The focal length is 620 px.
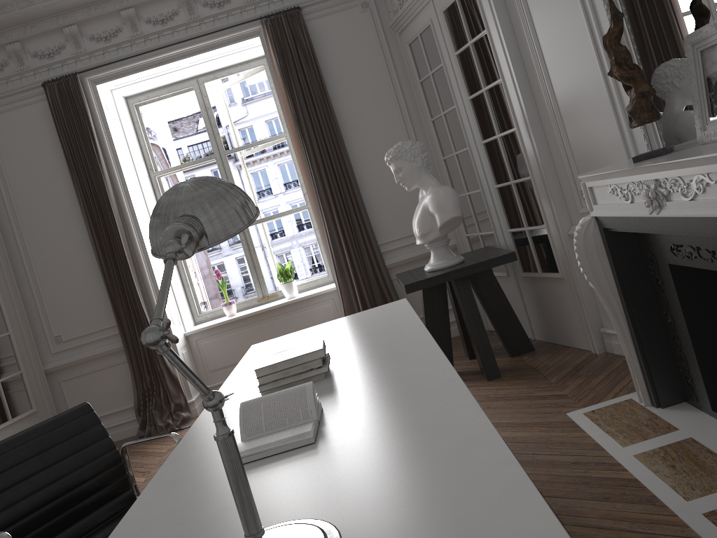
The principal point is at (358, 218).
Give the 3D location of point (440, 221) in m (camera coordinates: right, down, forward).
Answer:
(0.54, 0.02, 4.03)

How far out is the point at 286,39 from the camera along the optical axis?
5.29 m

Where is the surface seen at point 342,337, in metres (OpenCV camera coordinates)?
(-0.08, 0.55, 2.89)

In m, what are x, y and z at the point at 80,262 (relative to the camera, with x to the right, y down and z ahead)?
(-2.41, 0.38, 5.38)

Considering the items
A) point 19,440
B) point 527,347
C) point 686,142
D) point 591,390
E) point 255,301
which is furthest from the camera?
point 255,301

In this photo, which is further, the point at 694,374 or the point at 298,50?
the point at 298,50

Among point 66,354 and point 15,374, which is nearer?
point 15,374

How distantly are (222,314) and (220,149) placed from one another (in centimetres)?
162

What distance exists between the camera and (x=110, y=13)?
5299mm

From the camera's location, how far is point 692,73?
243cm

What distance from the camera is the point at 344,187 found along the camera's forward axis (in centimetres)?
527

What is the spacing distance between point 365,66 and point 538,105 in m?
2.00

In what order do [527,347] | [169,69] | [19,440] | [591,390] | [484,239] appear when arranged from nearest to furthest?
[19,440] < [591,390] < [527,347] < [484,239] < [169,69]

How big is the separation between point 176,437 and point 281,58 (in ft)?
12.8

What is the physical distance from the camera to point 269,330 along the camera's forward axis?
5.76m

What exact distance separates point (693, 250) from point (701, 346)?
0.52m

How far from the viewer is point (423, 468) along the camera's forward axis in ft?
4.10

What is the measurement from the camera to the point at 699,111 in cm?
242

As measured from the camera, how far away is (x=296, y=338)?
3244mm

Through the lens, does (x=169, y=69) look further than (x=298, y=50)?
Yes

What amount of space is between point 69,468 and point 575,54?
10.0 feet

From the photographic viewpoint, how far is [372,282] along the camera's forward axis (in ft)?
17.3

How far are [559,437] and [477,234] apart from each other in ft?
7.33
